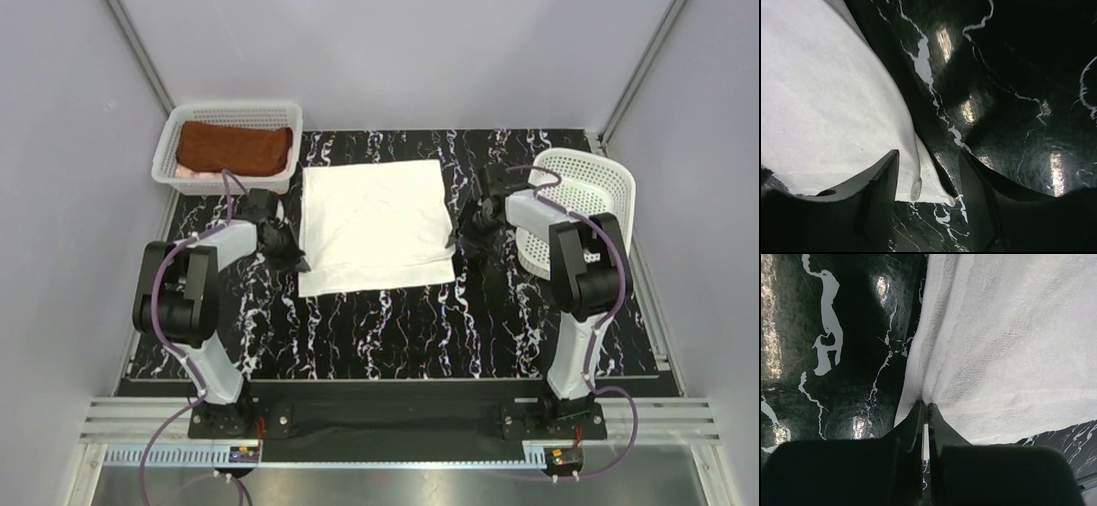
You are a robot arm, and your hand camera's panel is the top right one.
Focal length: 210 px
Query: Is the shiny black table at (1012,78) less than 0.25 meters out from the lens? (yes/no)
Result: Yes.
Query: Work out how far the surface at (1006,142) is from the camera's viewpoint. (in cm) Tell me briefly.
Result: The distance from the camera to the surface at (1006,142) is 13.6 centimeters.
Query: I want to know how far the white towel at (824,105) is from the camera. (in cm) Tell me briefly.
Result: The camera is separated from the white towel at (824,105) by 17.9 centimeters.
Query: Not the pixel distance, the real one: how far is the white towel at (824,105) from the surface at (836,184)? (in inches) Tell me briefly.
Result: Between the white towel at (824,105) and the surface at (836,184), the distance is 5.6 inches.
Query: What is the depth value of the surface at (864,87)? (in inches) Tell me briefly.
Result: Seen from the camera, the surface at (864,87) lies at a depth of 5.8 inches.
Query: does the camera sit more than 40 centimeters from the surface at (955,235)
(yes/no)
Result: No.
